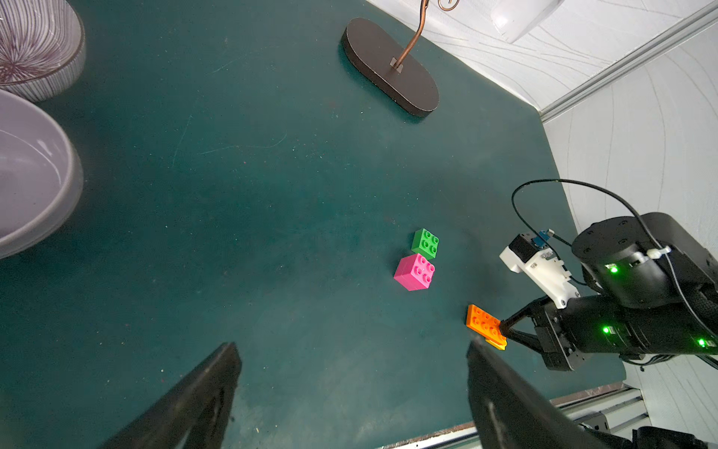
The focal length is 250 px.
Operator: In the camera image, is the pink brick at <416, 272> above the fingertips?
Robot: Yes.
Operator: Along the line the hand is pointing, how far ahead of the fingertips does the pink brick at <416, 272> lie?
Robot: That'd be 190 millimeters.
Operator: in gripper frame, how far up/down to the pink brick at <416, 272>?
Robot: Shift 112 millimeters down.
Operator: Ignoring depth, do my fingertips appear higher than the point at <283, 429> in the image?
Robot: Yes.
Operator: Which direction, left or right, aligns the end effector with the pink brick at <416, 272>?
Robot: It's right for the pink brick at <416, 272>.
